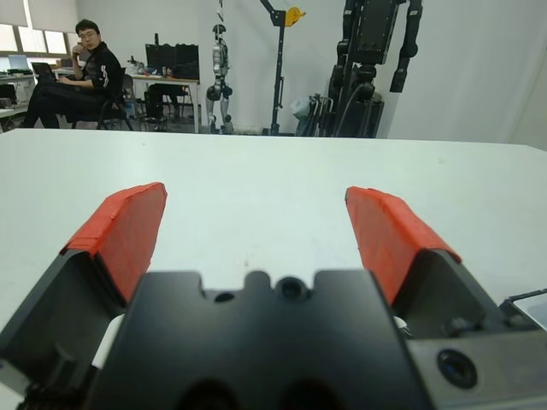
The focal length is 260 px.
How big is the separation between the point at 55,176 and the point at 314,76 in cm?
288.5

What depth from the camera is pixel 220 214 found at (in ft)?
1.021

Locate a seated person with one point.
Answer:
(80, 73)

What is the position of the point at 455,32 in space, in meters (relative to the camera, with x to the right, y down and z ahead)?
(1.536, -1.421, 1.940)

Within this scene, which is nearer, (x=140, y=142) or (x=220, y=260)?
(x=220, y=260)

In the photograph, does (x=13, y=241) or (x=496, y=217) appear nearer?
(x=13, y=241)

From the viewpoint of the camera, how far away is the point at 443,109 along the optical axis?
2189 mm

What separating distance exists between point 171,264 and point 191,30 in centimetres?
392.1

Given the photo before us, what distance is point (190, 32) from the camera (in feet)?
10.716

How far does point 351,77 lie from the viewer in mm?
1644

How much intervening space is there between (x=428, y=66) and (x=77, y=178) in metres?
2.647

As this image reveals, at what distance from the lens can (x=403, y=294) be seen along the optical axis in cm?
8.3

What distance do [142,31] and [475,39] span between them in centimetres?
364.2

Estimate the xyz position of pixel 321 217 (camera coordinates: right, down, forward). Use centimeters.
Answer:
(8.2, 0.3, 32.6)

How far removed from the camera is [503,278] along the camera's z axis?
0.242m

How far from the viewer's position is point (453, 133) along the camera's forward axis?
2.252 m

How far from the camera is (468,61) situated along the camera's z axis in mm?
2006

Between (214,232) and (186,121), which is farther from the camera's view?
(186,121)
